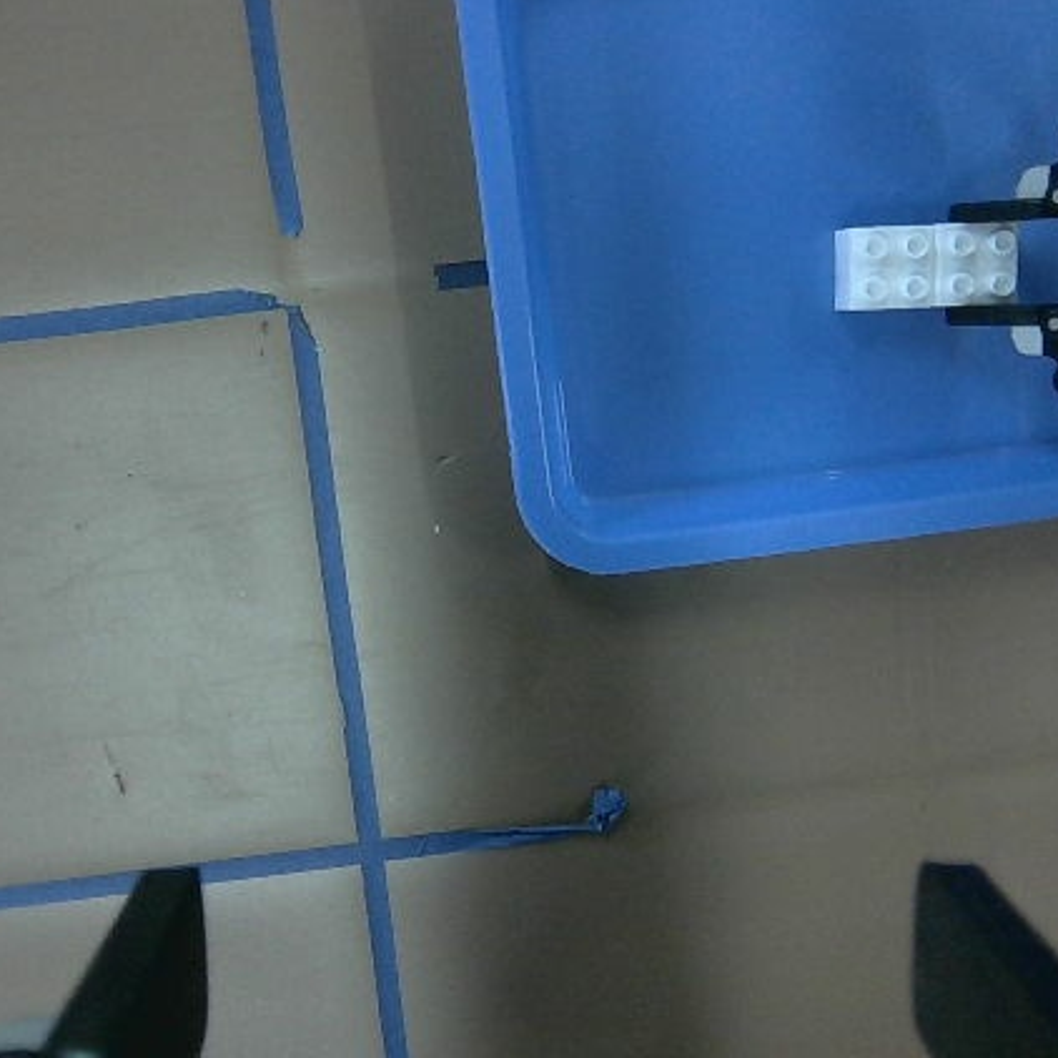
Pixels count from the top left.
longest side of the block at (x=918, y=269) - 6.9 cm
the block at (x=918, y=269) distance from lens - 45.2 cm
the block at (x=918, y=269) - width - 3.2 cm
